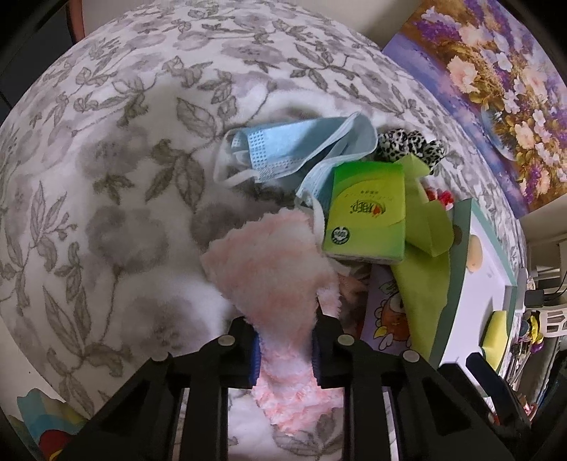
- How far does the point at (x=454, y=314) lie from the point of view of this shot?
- 0.153 metres.
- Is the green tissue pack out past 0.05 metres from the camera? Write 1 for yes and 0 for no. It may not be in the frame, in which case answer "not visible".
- 1
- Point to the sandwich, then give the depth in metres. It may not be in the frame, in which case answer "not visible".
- not visible
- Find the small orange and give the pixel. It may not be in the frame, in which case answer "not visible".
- not visible
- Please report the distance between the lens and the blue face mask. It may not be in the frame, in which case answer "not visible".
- 0.134 metres.
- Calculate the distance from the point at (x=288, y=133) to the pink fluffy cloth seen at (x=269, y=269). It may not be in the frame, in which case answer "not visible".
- 0.092 metres.
